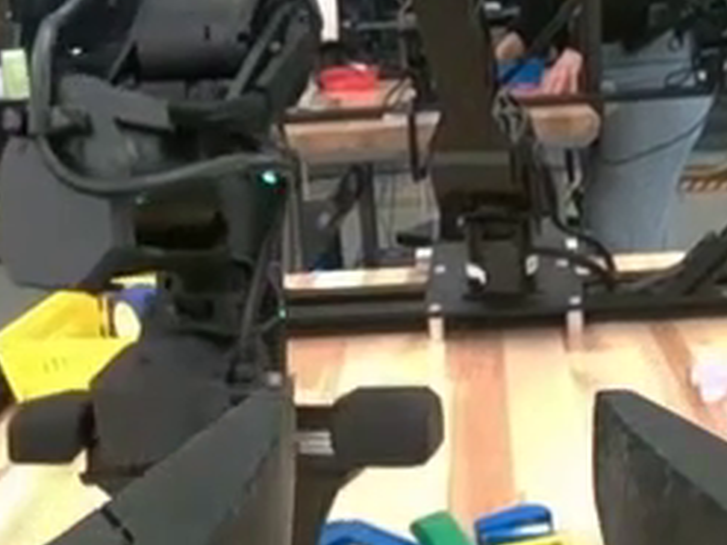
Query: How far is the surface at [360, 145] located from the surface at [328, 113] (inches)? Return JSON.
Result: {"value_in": 5.0}
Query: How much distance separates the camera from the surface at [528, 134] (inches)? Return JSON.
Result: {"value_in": 28.2}
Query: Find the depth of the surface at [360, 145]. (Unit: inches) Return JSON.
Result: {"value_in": 81.3}
